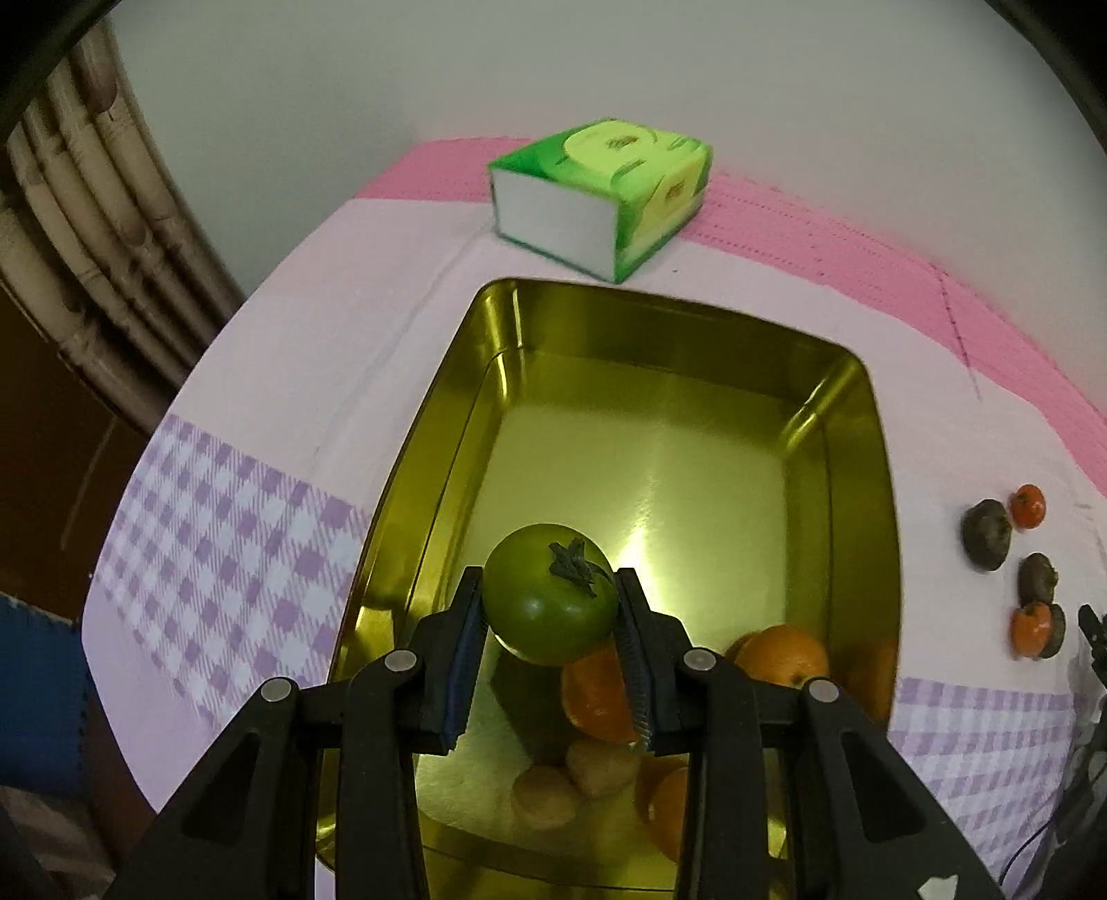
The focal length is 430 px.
Is the green tomato at pixel <547, 588> closer to the camera than the green tissue box at pixel <597, 195>? Answer closer if so, farther if not. Return JSON.
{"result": "closer"}
I'm curious, is the green tomato at pixel <547, 588> wider than 20 mm? Return JSON.
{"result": true}
vertically in the picture, does the green tomato at pixel <547, 588> go down or up to reach the green tissue box at pixel <597, 195>? Return JSON.
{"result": "up"}
